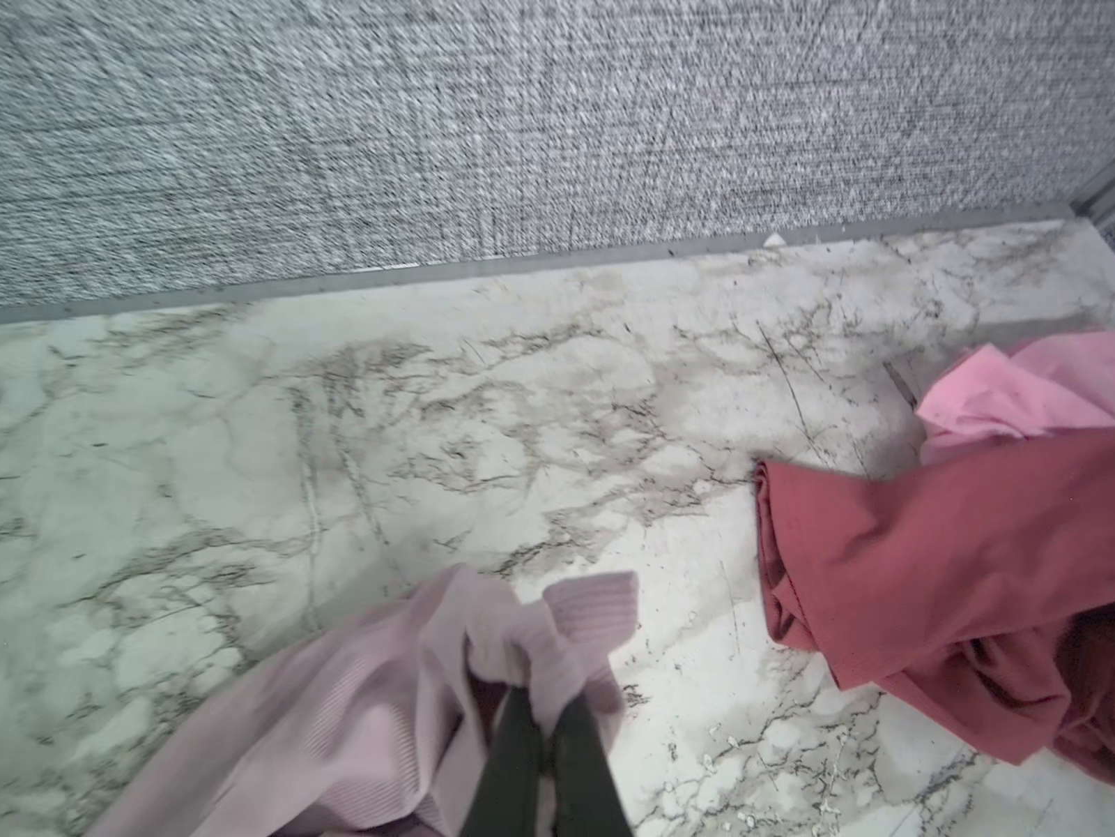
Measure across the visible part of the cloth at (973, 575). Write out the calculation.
Actual span ≈ 16.0 cm
Opposite edges: (973, 454), (973, 745)
Span in the image = 745 − 454 = 291 px
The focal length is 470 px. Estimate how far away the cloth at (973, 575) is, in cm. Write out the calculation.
Distance from the camera = focal length × actual span / span in the image = 470 × 16.0 / 291 = 25.8 cm
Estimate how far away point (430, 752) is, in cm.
14.5
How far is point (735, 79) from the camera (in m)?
0.35
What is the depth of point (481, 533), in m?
0.32
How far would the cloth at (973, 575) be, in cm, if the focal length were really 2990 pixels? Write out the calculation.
Distance from the camera = focal length × actual span / span in the image = 2990 × 16.0 / 291 = 164.4 cm
